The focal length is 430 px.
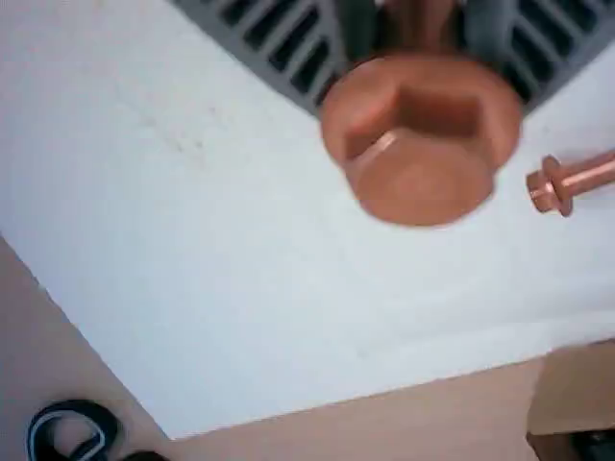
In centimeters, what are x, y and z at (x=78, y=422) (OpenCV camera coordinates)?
(-12.2, 10.2, 23.2)

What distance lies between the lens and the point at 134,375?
0.773ft

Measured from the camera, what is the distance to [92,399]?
0.774 feet

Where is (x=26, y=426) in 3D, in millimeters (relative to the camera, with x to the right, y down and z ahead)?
(-149, 104, 230)

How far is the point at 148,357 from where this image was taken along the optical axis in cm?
23.4

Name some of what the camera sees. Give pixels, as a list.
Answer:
- copper bolt (421, 134)

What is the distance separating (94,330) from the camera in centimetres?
23.3

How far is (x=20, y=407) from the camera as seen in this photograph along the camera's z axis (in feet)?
0.768

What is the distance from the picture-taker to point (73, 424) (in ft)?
0.760

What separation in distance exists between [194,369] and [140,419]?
41 millimetres

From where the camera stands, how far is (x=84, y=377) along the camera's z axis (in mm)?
236

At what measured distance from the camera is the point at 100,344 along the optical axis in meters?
0.234
